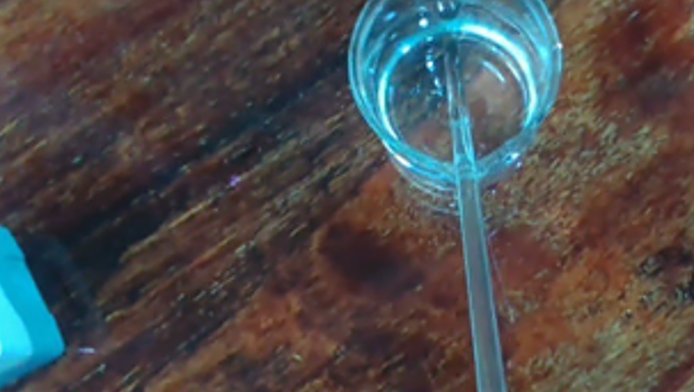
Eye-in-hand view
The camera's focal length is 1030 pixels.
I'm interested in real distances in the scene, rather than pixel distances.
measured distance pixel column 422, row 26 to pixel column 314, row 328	158 mm.
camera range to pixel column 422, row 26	475 mm.
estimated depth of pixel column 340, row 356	514 mm.
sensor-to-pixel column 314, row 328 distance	517 mm.
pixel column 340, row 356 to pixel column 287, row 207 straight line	79 mm.
